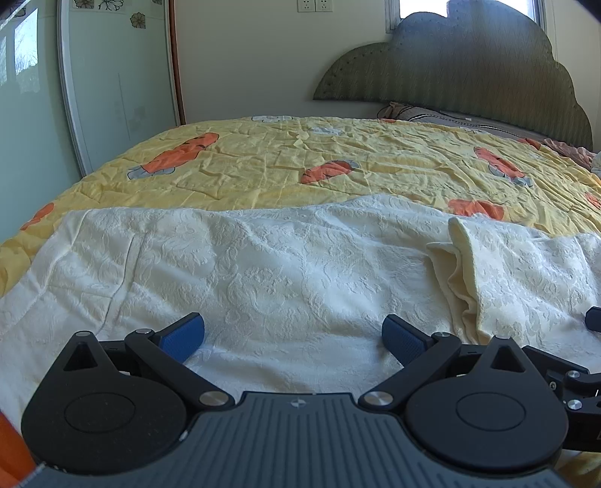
Out of pixel (384, 70) and pixel (440, 182), the one further from the camera is pixel (384, 70).
The segment joining pixel (440, 182) and pixel (399, 93) has a length of 115 centimetres.
Pixel (255, 171) appears at a camera distance of 34 centimetres.
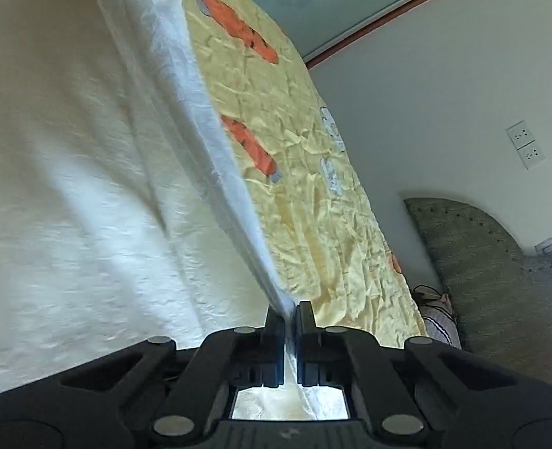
Out of pixel (36, 295) and pixel (364, 140), the one further from the camera is pixel (364, 140).
The segment joining pixel (11, 79) and pixel (154, 316) has a length of 16 centimetres.
Pixel (11, 79) appears at a camera distance of 17 centimetres.
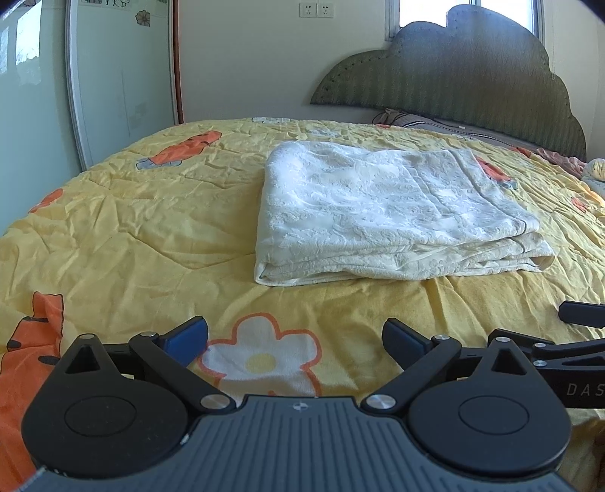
Out of pixel (516, 198) and pixel (479, 58), the one further from the camera is pixel (479, 58).
The segment joining pixel (244, 276) and pixel (386, 215) has a length of 12 centimetres.
Pixel (204, 324) appears at a camera distance of 13 centimetres.
